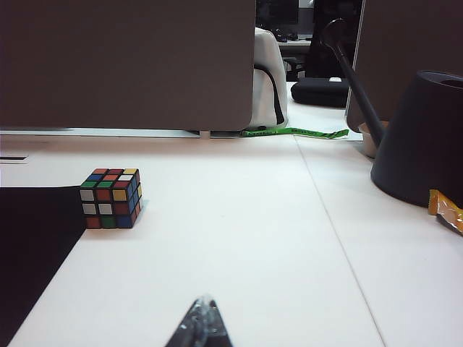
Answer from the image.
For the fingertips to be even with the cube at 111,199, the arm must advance 26 cm.
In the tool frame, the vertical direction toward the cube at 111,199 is down.
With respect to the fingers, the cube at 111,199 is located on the left.
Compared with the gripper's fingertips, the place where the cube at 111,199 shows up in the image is higher.
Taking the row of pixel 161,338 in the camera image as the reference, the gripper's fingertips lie above it.
